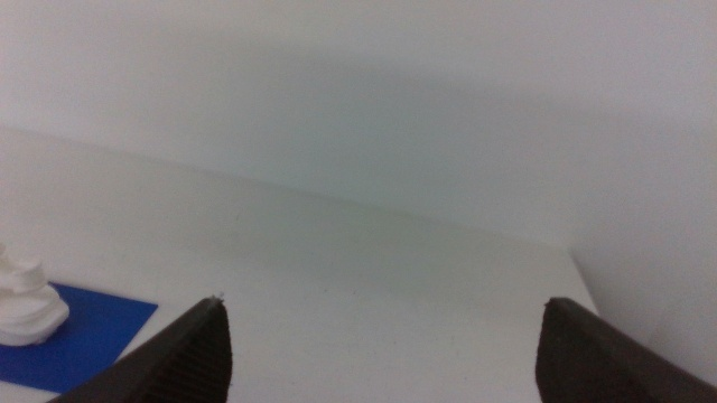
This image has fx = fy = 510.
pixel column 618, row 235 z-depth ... 63 cm
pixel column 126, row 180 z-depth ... 60 cm
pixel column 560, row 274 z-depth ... 58 cm
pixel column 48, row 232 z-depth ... 47 cm
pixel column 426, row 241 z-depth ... 60 cm
